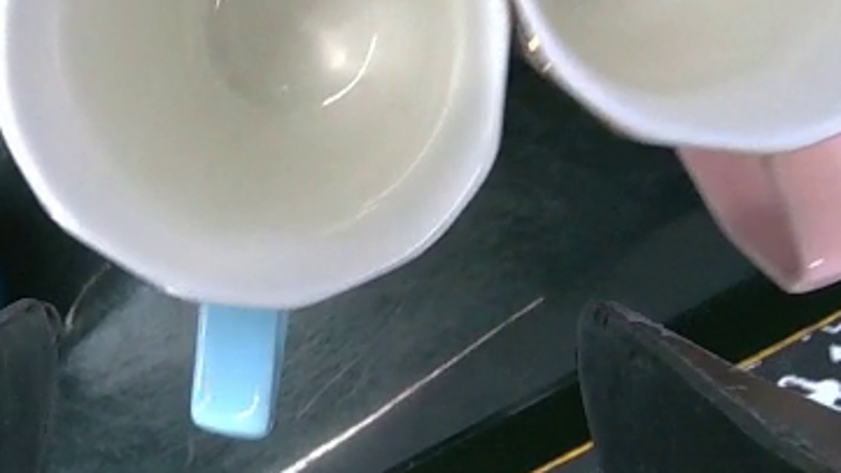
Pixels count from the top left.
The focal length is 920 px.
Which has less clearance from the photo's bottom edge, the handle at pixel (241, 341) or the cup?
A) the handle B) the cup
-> A
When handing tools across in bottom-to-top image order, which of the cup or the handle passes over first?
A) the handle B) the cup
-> A
